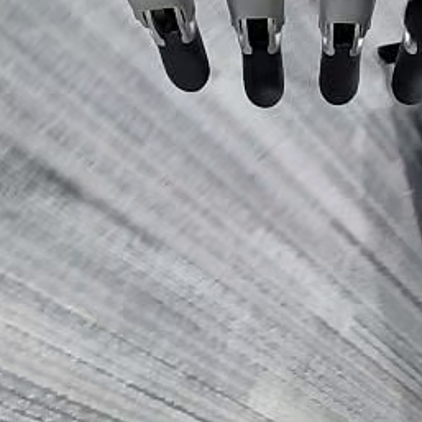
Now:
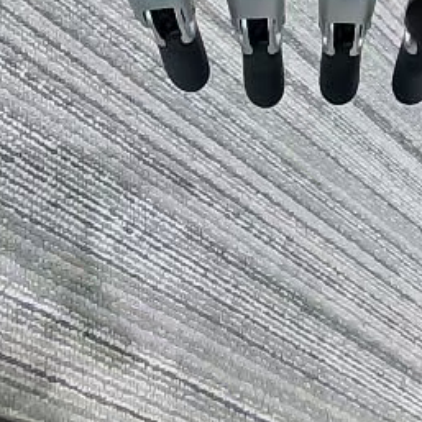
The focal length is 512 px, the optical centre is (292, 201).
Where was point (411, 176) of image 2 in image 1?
hidden
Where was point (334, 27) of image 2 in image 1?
on the gripper
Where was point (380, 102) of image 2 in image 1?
out of view
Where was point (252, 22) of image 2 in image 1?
on the gripper
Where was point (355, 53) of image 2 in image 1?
on the gripper
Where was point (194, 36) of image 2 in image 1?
on the gripper
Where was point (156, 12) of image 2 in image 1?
on the gripper
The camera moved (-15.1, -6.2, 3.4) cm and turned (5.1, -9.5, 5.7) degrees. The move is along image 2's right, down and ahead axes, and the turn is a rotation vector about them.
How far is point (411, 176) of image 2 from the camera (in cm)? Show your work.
Match in image 1: hidden, so can't triangulate
Estimated depth ≈ 47.4 cm
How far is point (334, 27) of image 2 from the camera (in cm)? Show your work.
Match in image 1: it moves with the camera, so can't triangulate
Estimated depth ≈ 16.3 cm
